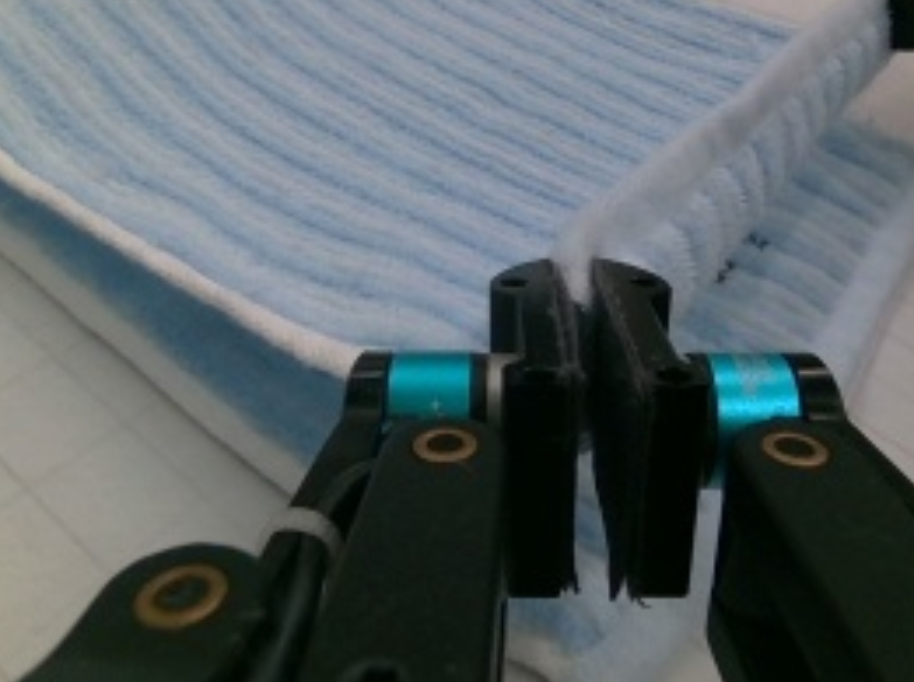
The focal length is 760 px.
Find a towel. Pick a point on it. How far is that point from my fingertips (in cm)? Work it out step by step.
Where the fingertips would meet: at (562, 340), depth: about 11.4 cm
Towel: at (264, 131), depth: about 22.5 cm
Forward = object depth - fingertip depth = 22.5 - 11.4 = 11.1 cm
Right of the fingertips: about -7.9 cm
Down from the fingertips: about -5.5 cm
Straight-line distance = sqrt(forward^2 + right^2 + down^2) = sqrt(11.1^2 + (-7.9)^2 + (-5.5)^2) = 14.7 cm
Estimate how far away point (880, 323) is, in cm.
22.3
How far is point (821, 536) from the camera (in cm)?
6.0
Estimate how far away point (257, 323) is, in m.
0.146
